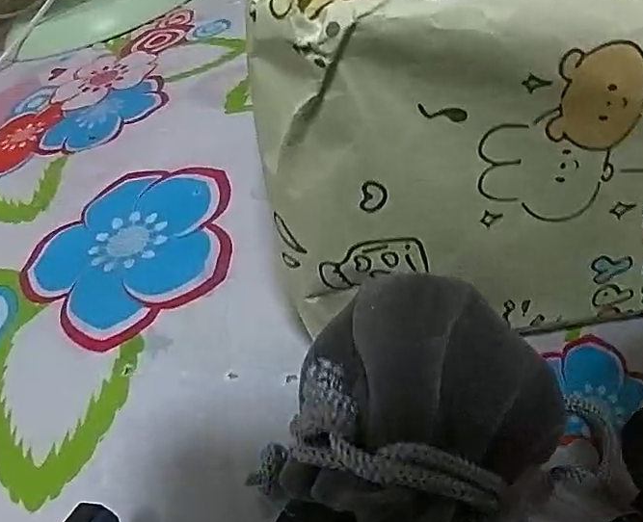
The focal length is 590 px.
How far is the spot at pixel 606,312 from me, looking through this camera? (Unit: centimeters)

It's about 14.8 cm away.

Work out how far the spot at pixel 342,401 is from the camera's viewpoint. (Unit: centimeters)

10.5 cm, roughly.

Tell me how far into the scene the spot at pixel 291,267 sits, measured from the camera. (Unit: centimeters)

Depth: 13.4 cm.

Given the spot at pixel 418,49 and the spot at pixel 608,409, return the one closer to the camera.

It looks like the spot at pixel 418,49 is nearer.

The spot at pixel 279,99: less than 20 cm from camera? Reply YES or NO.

YES

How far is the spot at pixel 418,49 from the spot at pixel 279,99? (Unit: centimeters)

Around 2.6 cm, point to point.

